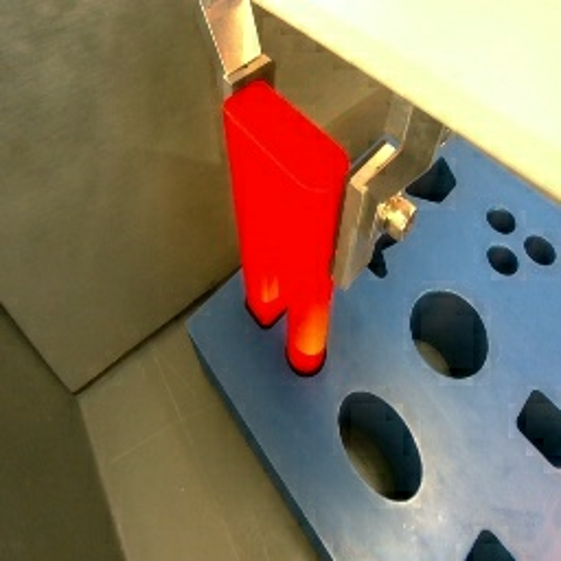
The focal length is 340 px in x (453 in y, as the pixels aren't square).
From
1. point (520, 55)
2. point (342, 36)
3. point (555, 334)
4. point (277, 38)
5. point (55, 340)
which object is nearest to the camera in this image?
point (520, 55)

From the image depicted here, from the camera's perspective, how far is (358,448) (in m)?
0.216

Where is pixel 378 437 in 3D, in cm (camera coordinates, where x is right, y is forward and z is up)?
(6.3, 20.6, -7.0)

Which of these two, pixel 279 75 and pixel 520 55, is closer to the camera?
pixel 520 55

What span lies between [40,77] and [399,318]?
241 millimetres

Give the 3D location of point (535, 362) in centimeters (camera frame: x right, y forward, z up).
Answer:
(14.2, 18.5, -3.3)

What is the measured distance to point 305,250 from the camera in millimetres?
123

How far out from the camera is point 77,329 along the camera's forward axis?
0.229m

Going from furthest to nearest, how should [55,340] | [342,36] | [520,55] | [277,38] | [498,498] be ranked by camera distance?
[277,38] → [55,340] → [498,498] → [342,36] → [520,55]

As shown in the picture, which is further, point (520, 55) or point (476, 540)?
point (476, 540)

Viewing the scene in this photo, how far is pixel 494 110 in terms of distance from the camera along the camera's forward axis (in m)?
0.064

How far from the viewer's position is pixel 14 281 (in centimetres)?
21.1

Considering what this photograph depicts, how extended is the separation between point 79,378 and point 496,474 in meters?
0.249

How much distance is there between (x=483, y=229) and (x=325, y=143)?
0.539 feet

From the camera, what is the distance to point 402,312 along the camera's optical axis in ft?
0.658

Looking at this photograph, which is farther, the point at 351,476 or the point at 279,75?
the point at 279,75

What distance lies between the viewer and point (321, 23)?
0.086m

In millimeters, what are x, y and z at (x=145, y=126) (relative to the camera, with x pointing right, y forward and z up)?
(-88, 233, 80)

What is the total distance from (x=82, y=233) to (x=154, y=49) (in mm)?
105

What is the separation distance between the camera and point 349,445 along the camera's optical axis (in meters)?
0.217

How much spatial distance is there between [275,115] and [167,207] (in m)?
0.144

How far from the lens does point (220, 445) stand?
0.720ft

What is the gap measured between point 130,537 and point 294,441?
0.364ft
